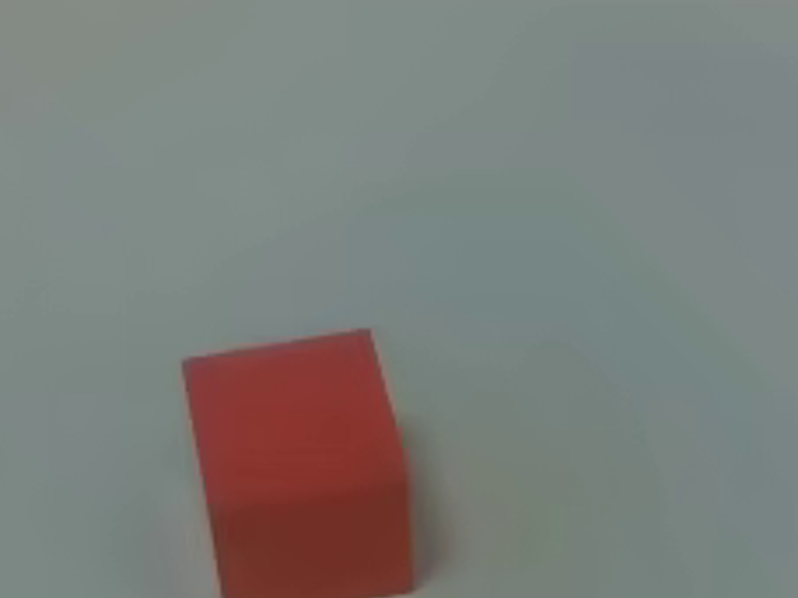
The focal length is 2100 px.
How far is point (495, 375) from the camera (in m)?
0.480
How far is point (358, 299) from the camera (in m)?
0.501
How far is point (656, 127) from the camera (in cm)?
52.9
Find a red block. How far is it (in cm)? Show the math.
Location: (302, 463)
Endpoints: (204, 492), (404, 457)
Span in pixels = sqrt((404 - 204)^2 + (492 - 457)^2) = 203 px
Actual span: about 4.0 cm
Distance from the camera = focal length * actual span / span in pixels = 2100 * 4.0 / 203 = 41.4 cm
